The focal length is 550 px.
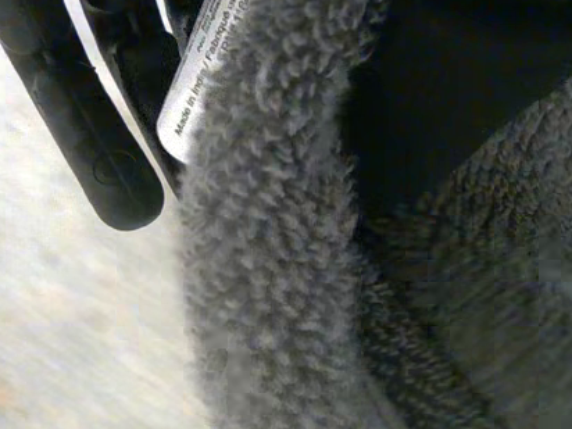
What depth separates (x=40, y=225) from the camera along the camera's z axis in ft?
1.912

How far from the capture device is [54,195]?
0.594 m

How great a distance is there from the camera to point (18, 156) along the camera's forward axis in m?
0.591

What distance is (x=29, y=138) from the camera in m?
0.602

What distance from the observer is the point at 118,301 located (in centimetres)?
58.8

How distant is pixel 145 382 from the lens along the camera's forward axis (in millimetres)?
573

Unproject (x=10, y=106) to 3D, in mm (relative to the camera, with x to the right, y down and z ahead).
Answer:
(-310, -122, 604)

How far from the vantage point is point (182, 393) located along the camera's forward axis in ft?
1.910

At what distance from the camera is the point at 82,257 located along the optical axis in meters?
0.588

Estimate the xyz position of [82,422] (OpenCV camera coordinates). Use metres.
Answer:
(-0.207, 0.212, 0.544)

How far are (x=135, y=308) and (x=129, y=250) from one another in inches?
2.58

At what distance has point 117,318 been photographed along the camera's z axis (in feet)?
1.911

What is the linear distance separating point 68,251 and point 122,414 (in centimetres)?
18.2

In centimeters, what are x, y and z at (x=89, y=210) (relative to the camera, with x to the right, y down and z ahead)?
(-21.9, -0.5, 60.3)
